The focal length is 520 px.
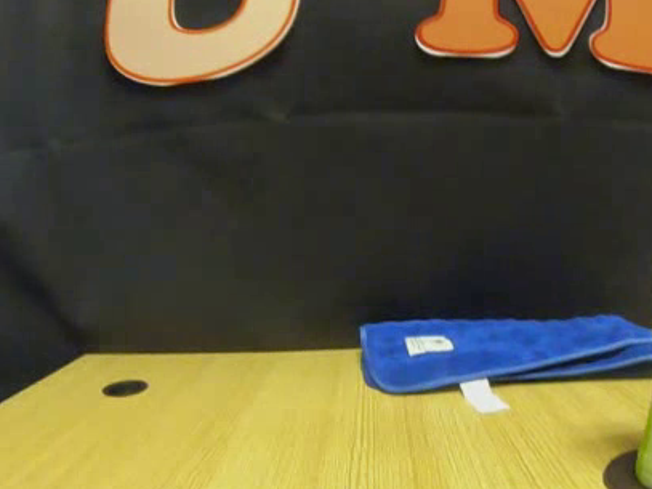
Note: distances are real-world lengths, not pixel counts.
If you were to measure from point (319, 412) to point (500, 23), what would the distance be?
1.746 feet

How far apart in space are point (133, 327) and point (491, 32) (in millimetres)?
626

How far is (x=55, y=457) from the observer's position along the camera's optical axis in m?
0.37

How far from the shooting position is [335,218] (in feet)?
2.04

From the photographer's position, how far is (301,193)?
619mm

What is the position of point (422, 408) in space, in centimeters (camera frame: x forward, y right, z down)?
(46.7, 9.0, 18.0)

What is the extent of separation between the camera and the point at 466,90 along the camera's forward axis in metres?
0.57

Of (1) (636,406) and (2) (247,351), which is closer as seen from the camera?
(1) (636,406)

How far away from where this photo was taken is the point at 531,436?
1.219 ft

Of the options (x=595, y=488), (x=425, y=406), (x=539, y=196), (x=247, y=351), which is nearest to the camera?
(x=595, y=488)

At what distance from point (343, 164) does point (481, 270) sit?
22.3 centimetres

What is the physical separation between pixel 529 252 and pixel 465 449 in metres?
0.32

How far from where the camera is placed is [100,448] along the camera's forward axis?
1.298 ft

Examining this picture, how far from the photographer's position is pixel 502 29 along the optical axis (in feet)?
1.76

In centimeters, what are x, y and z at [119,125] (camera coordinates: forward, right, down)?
(61.9, -27.5, -17.8)

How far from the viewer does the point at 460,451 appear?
0.36 meters

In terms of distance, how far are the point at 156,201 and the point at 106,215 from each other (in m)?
0.08

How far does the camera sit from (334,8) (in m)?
0.57

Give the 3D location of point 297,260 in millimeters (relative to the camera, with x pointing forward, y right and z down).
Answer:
(637, -37, 22)

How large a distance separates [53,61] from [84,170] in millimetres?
190

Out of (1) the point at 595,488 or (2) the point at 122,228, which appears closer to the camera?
(1) the point at 595,488

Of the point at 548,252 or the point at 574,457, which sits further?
the point at 548,252

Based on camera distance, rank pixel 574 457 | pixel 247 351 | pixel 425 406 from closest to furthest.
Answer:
1. pixel 574 457
2. pixel 425 406
3. pixel 247 351
